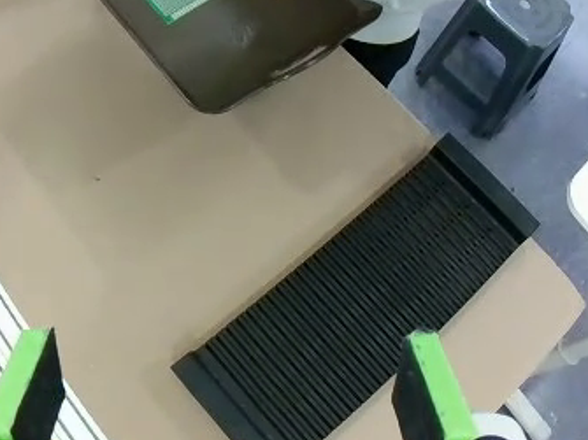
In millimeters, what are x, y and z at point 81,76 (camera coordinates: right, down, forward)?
(-305, -207, 856)

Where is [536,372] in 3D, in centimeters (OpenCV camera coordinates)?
(69.6, 43.8, 167.8)

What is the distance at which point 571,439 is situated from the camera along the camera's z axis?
1622mm

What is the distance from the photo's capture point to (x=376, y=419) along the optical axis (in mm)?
737

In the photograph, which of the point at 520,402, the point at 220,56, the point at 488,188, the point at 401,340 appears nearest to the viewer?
the point at 220,56

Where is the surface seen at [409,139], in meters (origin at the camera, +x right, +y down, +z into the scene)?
(0.166, -0.112, 0.880)

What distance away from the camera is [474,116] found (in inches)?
75.42

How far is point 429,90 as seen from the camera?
1.944 metres

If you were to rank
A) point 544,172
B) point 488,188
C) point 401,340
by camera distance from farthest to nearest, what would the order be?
point 544,172, point 488,188, point 401,340

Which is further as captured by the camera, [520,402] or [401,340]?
[520,402]

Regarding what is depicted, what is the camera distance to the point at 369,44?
3.320ft

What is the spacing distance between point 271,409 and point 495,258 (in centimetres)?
35.1

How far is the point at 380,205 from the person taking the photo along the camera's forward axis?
0.817 meters

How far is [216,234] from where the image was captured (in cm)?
79.9

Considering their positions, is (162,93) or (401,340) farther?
(162,93)

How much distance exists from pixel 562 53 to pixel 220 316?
1.815 meters

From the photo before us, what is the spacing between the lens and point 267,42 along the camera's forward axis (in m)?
0.688

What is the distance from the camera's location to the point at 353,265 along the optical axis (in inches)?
30.96

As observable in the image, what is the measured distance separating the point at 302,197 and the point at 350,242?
91mm

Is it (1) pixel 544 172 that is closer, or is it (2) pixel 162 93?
(2) pixel 162 93

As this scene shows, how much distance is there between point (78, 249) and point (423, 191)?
460mm

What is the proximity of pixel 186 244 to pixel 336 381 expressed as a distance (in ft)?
0.829

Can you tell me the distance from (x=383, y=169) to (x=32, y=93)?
51.2 cm
